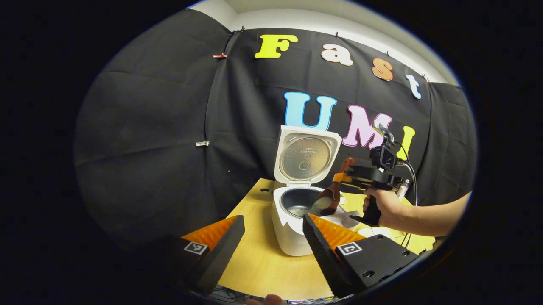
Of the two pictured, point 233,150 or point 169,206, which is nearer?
point 169,206

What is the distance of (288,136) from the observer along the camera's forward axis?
1.428ft

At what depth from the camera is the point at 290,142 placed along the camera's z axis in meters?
0.450

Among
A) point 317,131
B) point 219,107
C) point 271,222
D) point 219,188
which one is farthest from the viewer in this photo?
point 219,188

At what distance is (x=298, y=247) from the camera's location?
28.4 centimetres

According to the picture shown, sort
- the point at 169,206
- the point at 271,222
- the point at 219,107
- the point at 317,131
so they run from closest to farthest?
the point at 317,131 < the point at 271,222 < the point at 169,206 < the point at 219,107

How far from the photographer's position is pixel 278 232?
36.0 centimetres

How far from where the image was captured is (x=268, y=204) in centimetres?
63.4

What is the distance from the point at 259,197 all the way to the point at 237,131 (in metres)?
0.491

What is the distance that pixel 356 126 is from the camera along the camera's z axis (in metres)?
0.739

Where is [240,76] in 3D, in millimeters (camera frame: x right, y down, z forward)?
(-208, -589, 733)

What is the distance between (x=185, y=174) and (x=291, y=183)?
638mm

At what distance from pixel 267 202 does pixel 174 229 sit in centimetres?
69.8

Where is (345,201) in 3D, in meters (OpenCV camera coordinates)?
(0.428, 0.301, 0.672)

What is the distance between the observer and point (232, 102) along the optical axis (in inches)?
31.33

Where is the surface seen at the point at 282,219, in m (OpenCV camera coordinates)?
(0.030, 0.212, 0.358)

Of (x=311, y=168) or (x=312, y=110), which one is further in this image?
(x=312, y=110)

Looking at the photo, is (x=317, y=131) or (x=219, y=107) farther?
(x=219, y=107)

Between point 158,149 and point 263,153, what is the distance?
0.636m

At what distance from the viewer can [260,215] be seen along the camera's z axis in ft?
1.760

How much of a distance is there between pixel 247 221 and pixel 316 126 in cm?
69.7

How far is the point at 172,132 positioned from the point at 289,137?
2.001ft

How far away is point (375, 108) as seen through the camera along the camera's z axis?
670mm
